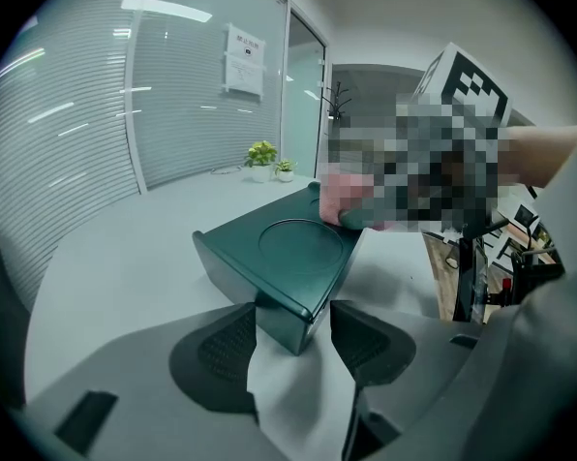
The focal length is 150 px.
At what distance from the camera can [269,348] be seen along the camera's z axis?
107 millimetres

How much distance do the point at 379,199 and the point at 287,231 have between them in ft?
0.299

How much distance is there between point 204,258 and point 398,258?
0.920 ft

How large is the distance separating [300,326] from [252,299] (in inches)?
1.95

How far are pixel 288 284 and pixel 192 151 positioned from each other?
87.5 cm

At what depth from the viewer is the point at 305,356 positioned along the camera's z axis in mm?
101

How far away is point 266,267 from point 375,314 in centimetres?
7.6

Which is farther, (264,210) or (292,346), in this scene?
(264,210)

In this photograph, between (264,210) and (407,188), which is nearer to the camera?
(407,188)

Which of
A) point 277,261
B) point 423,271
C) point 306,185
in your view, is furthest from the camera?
point 306,185

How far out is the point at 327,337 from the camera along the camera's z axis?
0.115 metres

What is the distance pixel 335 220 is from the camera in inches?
5.99

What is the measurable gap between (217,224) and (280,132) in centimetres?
116.2

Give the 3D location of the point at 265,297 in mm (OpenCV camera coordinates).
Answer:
(-13, 39, 79)

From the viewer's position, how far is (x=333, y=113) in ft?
5.171

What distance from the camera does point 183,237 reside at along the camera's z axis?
0.244m

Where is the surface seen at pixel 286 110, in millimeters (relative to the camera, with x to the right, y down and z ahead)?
(-26, -1104, 1130)

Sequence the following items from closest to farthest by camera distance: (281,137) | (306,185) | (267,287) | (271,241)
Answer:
(267,287) < (271,241) < (306,185) < (281,137)

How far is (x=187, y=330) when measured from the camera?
0.045 m

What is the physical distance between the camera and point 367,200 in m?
0.116

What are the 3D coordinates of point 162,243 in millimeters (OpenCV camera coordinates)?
(-239, 24, 227)

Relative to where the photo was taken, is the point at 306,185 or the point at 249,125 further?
the point at 249,125

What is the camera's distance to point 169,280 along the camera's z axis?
0.535ft
